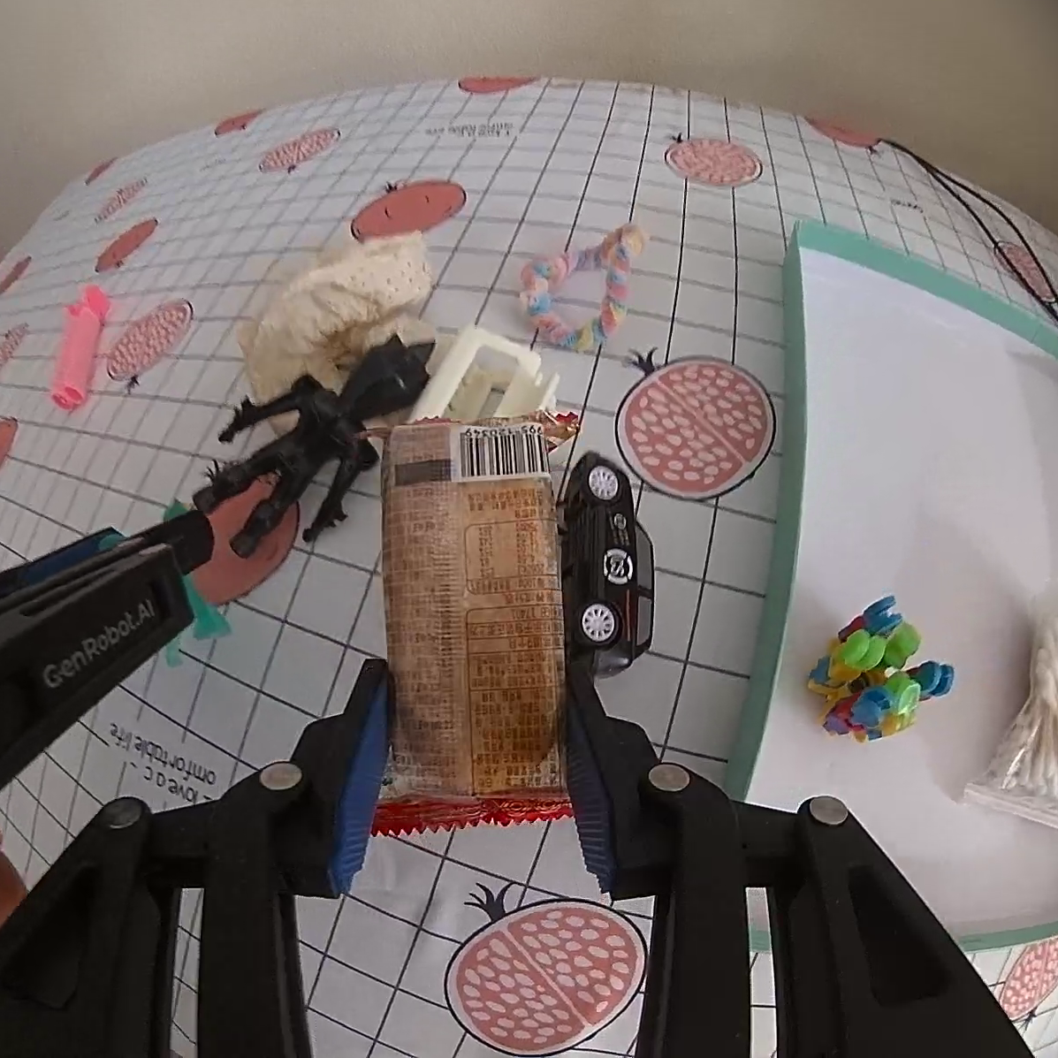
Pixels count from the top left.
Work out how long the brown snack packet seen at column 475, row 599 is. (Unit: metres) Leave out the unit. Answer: 0.08
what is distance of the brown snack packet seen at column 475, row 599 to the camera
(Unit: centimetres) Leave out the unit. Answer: 11
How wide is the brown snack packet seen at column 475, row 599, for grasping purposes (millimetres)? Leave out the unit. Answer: 37
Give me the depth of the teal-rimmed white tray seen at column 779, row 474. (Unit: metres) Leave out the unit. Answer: 0.18
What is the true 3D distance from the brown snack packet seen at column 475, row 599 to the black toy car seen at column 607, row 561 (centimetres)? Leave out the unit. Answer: 6
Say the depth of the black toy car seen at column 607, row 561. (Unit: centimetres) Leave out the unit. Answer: 15
